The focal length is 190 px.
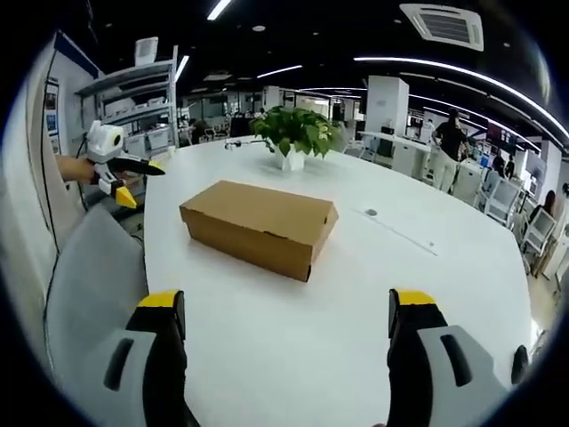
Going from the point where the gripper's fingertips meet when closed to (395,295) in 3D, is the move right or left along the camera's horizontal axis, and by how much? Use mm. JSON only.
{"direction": "right", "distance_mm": 52}

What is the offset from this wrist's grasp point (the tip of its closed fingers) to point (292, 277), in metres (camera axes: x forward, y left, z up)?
(0.194, -0.002, -0.067)

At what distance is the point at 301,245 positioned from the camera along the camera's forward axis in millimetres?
272

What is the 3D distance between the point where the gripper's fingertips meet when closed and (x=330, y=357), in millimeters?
166

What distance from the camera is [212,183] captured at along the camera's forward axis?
0.709m

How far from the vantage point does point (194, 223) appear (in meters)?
0.367

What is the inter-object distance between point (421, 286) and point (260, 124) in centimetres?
80.9

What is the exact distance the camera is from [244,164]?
0.931m

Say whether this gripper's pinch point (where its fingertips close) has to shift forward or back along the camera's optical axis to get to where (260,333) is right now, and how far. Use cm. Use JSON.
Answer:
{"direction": "forward", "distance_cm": 10.0}

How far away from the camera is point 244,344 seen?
210 millimetres

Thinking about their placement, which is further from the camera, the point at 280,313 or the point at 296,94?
the point at 296,94

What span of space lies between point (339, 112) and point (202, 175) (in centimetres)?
611.5

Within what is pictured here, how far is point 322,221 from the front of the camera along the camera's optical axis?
31.8cm

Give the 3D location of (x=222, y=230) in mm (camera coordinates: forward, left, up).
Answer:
(334, 116, -38)

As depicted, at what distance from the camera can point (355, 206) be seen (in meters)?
0.557

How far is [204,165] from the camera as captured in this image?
948 millimetres

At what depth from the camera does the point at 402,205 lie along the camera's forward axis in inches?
22.44

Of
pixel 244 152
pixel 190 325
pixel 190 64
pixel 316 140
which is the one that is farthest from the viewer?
pixel 190 64

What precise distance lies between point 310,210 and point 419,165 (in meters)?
3.210

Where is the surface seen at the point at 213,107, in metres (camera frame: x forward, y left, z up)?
(5.555, 2.523, 3.635)

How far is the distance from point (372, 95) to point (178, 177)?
5.732 meters

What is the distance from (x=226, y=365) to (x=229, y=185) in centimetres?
38.9

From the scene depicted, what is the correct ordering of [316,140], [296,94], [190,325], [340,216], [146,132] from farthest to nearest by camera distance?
[296,94]
[146,132]
[316,140]
[340,216]
[190,325]

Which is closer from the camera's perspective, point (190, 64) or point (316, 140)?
point (316, 140)

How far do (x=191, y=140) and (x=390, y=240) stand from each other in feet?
18.638

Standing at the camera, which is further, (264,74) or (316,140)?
(264,74)

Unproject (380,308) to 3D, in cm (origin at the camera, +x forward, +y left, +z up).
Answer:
(25.5, -15.9, -16.5)
